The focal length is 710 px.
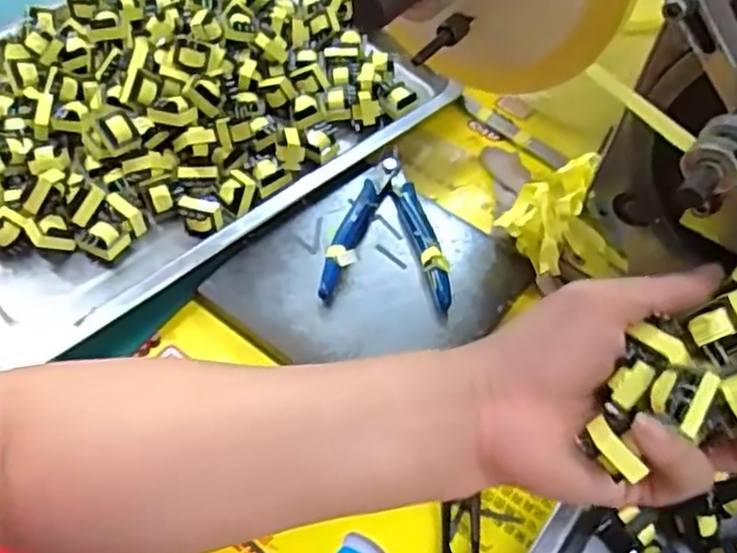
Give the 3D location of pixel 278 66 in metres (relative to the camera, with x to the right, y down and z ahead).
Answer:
(-0.066, -0.154, 0.518)

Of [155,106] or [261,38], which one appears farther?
[261,38]

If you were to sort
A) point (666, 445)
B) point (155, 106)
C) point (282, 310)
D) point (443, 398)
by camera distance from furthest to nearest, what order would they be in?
1. point (155, 106)
2. point (282, 310)
3. point (443, 398)
4. point (666, 445)

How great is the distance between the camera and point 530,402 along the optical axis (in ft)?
0.912

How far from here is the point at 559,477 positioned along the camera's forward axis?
274 mm

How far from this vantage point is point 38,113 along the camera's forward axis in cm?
47.9

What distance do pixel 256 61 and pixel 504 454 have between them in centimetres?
35.2

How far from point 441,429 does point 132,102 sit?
1.007 feet

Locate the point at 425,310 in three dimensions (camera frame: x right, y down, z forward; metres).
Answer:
(0.033, 0.020, 0.410)

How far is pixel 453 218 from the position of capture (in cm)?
45.4

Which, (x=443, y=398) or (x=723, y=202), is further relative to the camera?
(x=723, y=202)

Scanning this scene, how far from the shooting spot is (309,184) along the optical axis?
45.6 cm

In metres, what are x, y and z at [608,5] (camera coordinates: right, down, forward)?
(0.079, -0.089, 0.233)

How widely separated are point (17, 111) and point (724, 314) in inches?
17.78

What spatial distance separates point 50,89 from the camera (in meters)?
0.478

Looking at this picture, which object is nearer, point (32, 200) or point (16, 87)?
point (32, 200)

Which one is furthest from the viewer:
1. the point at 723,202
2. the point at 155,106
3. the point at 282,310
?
the point at 155,106

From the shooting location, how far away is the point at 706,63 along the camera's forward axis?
0.831ft

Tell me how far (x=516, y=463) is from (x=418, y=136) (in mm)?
289

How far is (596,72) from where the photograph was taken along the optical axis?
25.9 centimetres

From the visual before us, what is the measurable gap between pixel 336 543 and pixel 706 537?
0.593 ft

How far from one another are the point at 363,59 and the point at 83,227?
236mm

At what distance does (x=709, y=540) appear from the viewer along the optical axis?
13.50 inches
